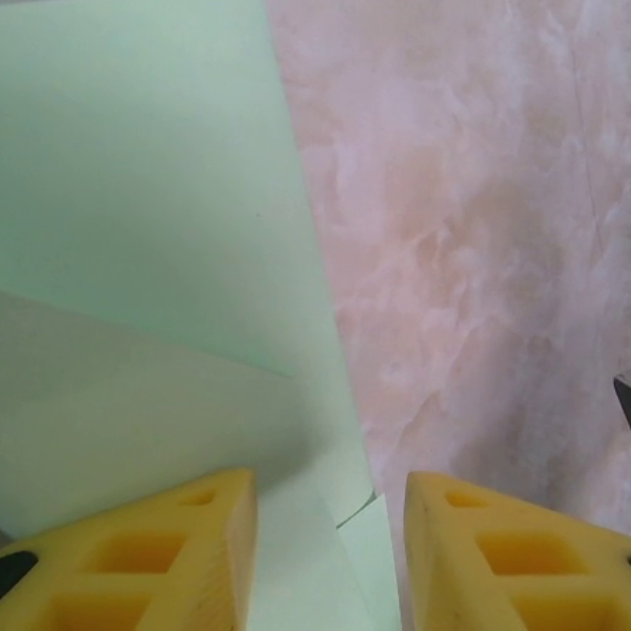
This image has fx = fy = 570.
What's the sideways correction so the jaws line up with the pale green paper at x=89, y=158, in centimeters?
left by 3.2 centimeters
